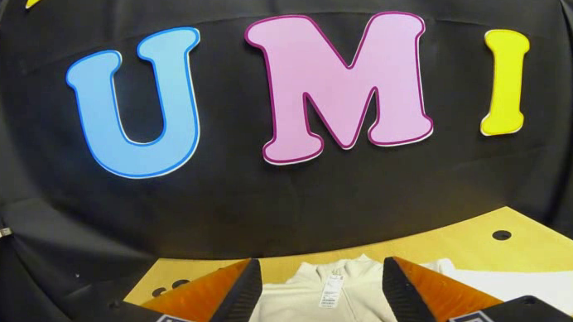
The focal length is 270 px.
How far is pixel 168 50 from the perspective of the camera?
440 millimetres

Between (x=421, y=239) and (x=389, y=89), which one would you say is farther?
(x=421, y=239)

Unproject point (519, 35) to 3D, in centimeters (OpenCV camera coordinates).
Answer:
(58.6, -35.9, 40.1)

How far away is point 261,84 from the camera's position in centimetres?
46.8

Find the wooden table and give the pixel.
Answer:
(534, 250)

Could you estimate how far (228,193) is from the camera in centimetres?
55.0

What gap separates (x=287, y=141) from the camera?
0.499 metres

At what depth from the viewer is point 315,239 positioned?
2.032ft

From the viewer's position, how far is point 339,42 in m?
0.439

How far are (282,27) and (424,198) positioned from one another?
1.732 ft

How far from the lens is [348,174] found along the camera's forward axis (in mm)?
538

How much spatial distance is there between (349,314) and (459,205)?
0.435 metres

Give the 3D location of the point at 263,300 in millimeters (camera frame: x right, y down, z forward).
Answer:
(-56, 328, 482)

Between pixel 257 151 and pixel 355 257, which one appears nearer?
pixel 257 151

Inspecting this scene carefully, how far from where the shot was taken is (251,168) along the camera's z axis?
1.725 feet

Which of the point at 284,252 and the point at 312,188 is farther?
the point at 284,252

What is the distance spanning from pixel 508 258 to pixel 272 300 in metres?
0.556

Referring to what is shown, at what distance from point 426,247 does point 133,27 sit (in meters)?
0.881
